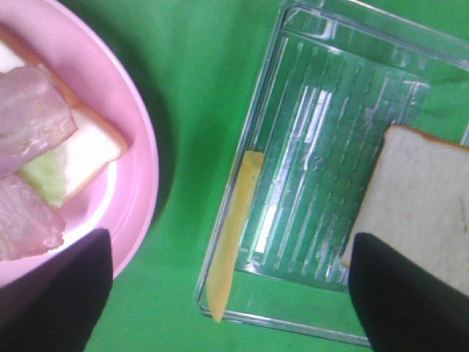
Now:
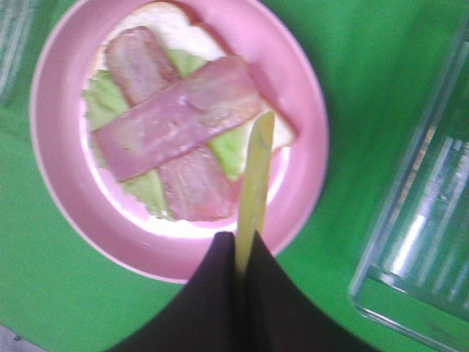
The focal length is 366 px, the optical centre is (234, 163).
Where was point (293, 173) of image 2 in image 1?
[129, 186]
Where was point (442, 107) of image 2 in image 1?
[266, 100]
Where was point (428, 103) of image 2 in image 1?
[252, 98]
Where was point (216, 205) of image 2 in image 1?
[42, 236]
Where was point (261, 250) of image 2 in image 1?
on the gripper
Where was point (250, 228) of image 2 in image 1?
moved
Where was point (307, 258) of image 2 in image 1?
[160, 266]
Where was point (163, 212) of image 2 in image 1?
out of view
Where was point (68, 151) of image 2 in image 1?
out of view
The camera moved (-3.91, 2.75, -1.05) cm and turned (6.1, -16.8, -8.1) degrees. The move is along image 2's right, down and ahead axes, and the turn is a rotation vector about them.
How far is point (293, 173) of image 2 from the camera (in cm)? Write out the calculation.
In image 1: (129, 186)
Lens distortion: small
Corrected for the turn = (129, 186) rotated by (-6.1, 16.8, 8.1) degrees = (233, 217)
Disparity in x = 233 - 293 = -60 px
Pixels from centre = 233 - 234 = -1 px
Depth = (focal length · move right - pixels from centre · move ahead) / disparity = (366 · (-3.91) - (-1) · (-1.05)) / (-60) = (-1431.06 - 1.05) / (-60) = -1432.11 / (-60) = 23.9 cm
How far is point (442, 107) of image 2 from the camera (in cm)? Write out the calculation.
In image 1: (266, 100)
Lens distortion: small
Corrected for the turn = (266, 100) rotated by (-6.1, 16.8, 8.1) degrees = (386, 150)
Disparity in x = 386 - 442 = -56 px
Pixels from centre = 386 - 234 = 152 px
Depth = (focal length · move right - pixels from centre · move ahead) / disparity = (366 · (-3.91) - 152 · (-1.05)) / (-56) = (-1431.06 - (-159.6)) / (-56) = -1271.46 / (-56) = 22.7 cm
